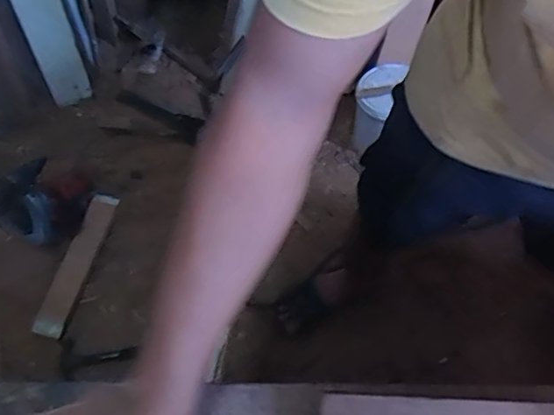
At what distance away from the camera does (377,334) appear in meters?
1.239

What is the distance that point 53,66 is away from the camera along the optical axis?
4.636ft

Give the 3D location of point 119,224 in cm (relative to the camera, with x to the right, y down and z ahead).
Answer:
(-42.4, 4.6, 130.8)

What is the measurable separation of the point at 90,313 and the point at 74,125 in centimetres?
58.5

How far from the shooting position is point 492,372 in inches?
45.73

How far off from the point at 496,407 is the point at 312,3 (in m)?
0.412

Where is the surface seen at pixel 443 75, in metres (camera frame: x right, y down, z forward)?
(0.169, -0.134, 0.513)

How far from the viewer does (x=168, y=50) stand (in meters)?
1.488

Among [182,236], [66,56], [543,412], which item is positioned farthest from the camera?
[66,56]

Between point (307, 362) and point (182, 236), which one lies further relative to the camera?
point (307, 362)

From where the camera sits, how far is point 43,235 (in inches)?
47.98

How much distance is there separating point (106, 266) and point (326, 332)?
1.935ft

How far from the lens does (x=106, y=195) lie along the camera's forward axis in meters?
1.365

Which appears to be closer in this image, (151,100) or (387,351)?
(387,351)

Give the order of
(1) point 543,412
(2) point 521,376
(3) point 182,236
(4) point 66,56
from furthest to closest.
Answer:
(4) point 66,56, (2) point 521,376, (1) point 543,412, (3) point 182,236

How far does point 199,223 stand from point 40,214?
3.229ft

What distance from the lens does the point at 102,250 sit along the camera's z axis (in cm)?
128.4

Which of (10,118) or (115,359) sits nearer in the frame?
(115,359)

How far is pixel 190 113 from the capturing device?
1.477 metres

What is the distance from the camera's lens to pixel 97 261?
1.263 meters

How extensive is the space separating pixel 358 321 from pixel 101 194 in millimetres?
775

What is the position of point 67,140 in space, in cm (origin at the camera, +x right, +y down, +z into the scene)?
(-60.6, -19.4, 139.0)

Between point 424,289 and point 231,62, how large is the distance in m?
0.834
